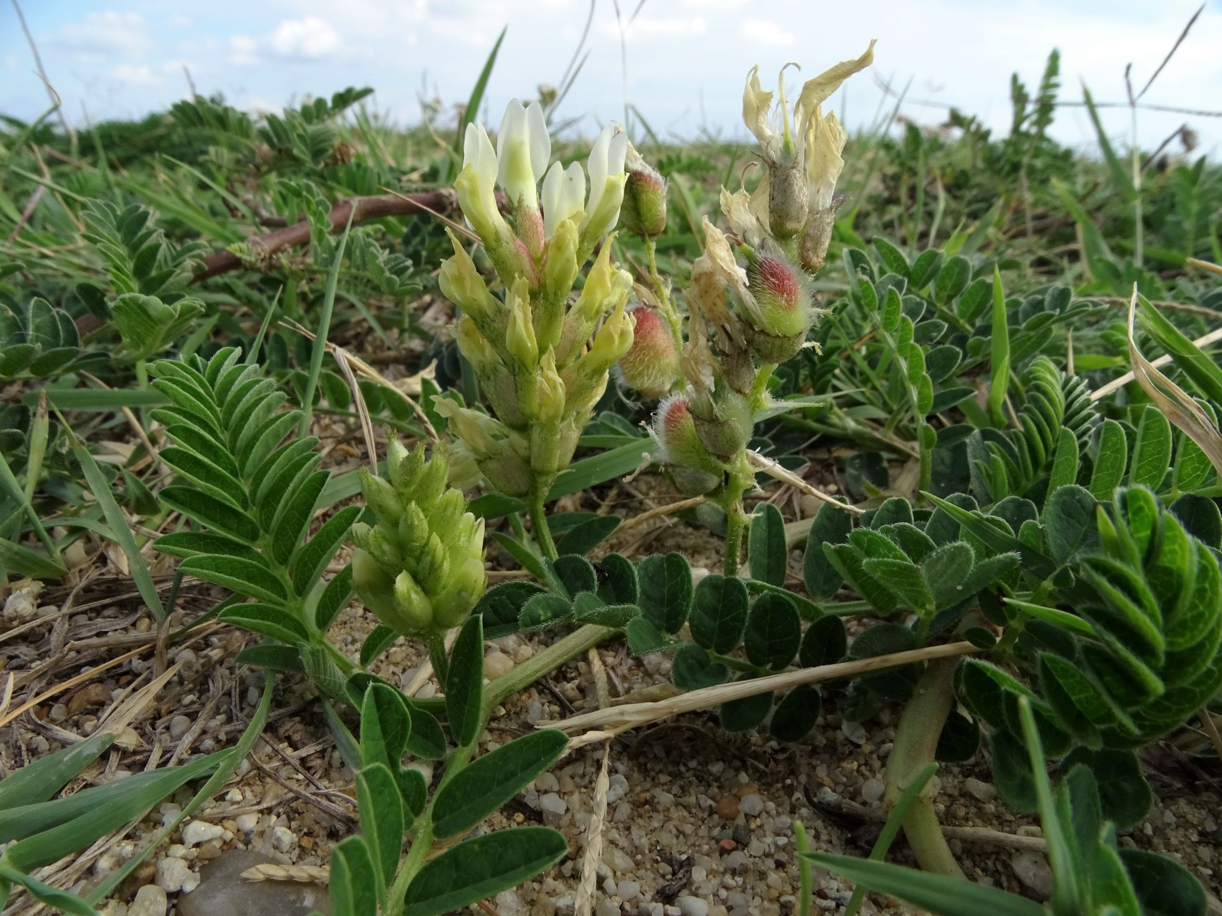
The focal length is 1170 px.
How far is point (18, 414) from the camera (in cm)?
19.8
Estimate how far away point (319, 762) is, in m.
0.153
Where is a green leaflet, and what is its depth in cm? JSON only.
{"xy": [494, 780], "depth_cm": 12.8}
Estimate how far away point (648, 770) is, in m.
0.153
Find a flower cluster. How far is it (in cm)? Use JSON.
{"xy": [754, 287], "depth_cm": 13.5}
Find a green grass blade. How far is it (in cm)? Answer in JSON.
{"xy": [198, 795], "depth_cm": 14.0}
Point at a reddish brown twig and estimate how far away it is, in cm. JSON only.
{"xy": [337, 222], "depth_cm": 24.4}
